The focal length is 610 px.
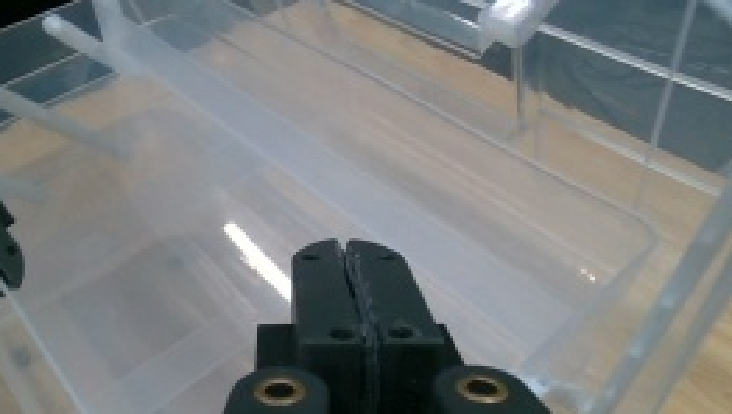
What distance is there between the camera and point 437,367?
0.261ft

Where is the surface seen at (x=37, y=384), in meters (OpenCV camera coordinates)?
(-0.196, 0.106, 0.335)

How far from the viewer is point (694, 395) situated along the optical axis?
35.9cm

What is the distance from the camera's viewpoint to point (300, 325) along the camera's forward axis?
8.2cm

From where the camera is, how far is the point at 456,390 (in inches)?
2.78

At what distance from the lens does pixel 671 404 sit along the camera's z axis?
355 mm

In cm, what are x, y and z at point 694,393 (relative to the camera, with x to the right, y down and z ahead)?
(18.4, 10.6, 36.0)

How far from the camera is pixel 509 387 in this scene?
0.235 feet

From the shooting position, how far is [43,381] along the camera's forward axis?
13.24 inches

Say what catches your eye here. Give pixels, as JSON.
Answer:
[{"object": "box", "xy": [289, 230]}]

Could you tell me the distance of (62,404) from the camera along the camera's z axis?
32.8cm
